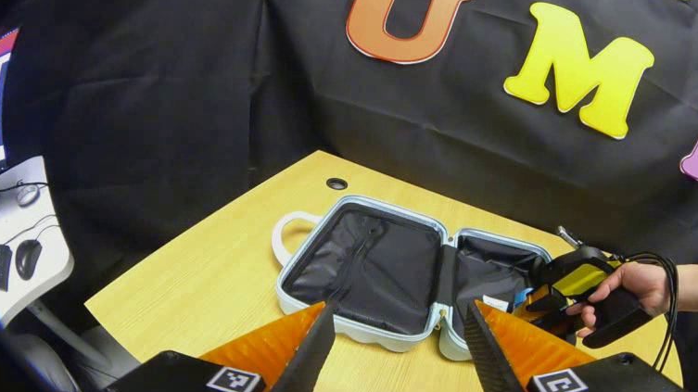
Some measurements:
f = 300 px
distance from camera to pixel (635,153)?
0.469 metres
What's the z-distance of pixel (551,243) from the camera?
0.642 metres
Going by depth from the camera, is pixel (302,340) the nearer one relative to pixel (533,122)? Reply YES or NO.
YES
